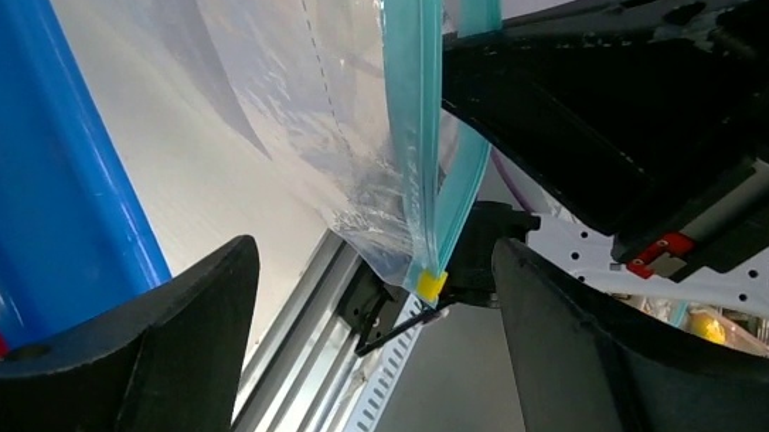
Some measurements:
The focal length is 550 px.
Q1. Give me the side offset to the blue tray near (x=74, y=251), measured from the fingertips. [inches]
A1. left: 5.7 inches

